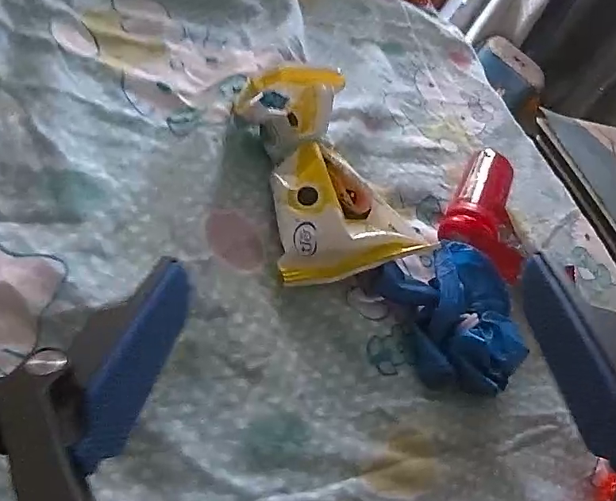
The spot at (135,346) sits 8.8cm from the camera.
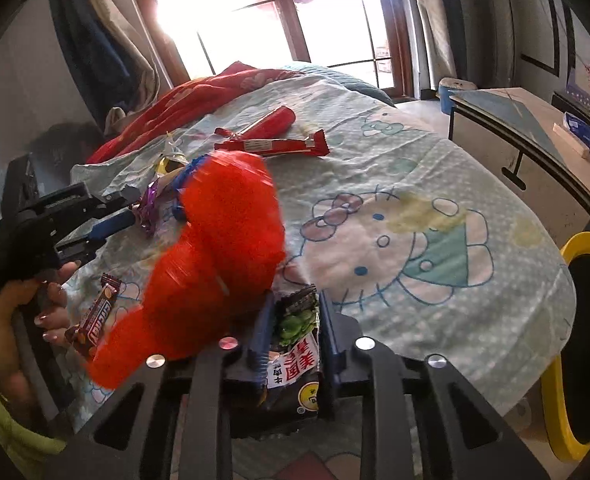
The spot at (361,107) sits 26.5cm from the camera.
